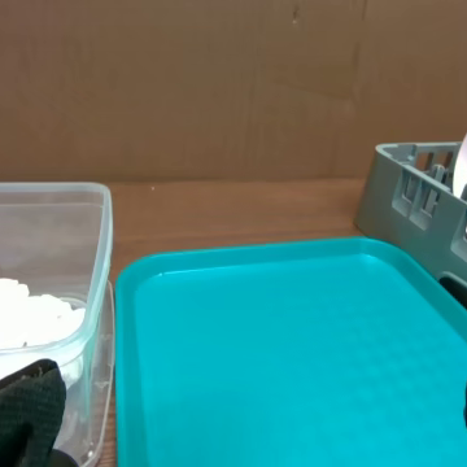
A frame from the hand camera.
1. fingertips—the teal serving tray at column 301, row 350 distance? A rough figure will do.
About 0.25 m straight-line.
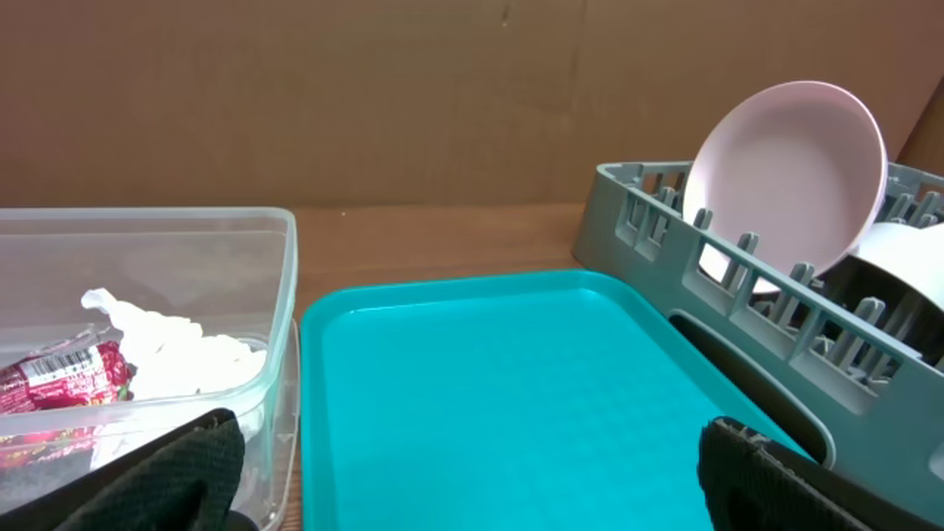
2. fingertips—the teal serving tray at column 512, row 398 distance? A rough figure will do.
About 0.25 m straight-line.
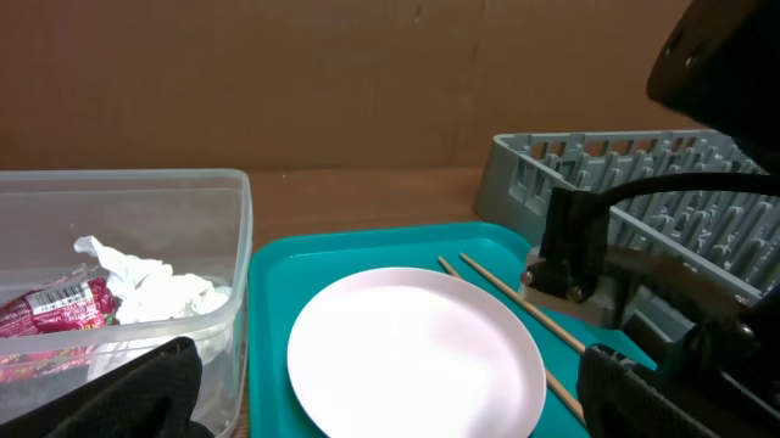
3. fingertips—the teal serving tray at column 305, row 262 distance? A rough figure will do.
About 0.32 m straight-line.
